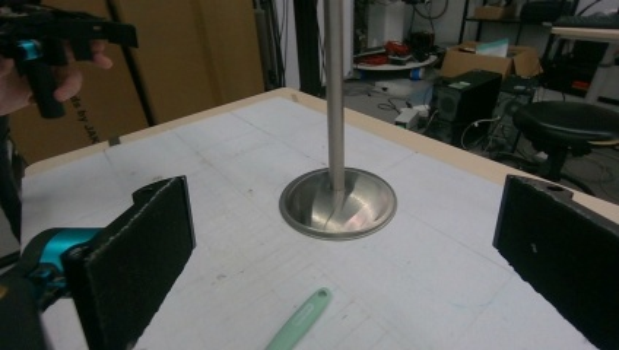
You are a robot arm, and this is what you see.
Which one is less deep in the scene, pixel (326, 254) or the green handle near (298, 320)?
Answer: The green handle near (298, 320) is closer.
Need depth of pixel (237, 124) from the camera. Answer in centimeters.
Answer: Estimated at 64.3 cm.
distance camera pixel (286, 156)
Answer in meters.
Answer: 0.515 m or so.
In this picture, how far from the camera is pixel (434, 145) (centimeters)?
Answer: It's roughly 51.6 cm from the lens.
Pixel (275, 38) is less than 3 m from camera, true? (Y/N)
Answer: Y
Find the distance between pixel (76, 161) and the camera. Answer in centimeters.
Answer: 55.4 cm, roughly.
